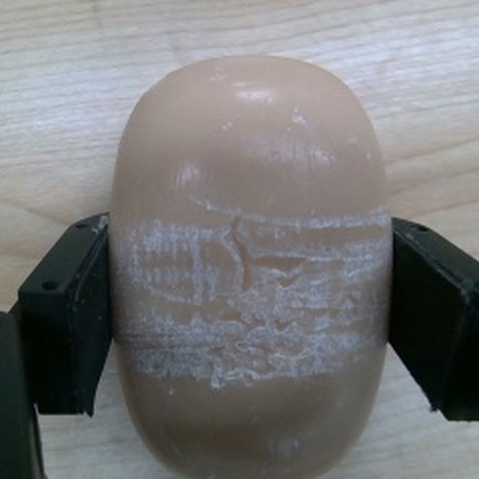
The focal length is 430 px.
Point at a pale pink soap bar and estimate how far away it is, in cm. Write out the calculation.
Location: (252, 238)
Endpoints: (112, 268), (390, 268)
Apparent size = 390 - 112 = 278 px
Physical size ~ 4.7 cm
Depth = focal length * physical size / apparent size = 430 * 4.7 / 278 = 7.3 cm
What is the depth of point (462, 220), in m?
0.11
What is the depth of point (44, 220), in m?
0.11
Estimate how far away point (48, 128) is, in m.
0.11
